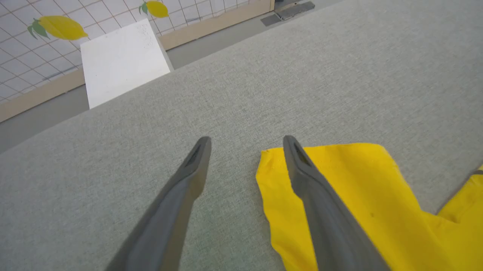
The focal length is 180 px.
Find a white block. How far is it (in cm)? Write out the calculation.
Position in the image: (125, 57)
Endpoints: (84, 77), (159, 42)
Size in the image = √((159 − 84)² + (77 − 42)²) = 83 px
Physical size ≈ 22.4 cm
Depth = focal length × physical size / size in the image = 180 × 22.4 / 83 = 48.6 cm
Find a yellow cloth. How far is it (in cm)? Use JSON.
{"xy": [423, 241], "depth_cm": 11.2}
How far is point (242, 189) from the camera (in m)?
0.142
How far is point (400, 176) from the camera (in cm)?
12.9
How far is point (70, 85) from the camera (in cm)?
61.9
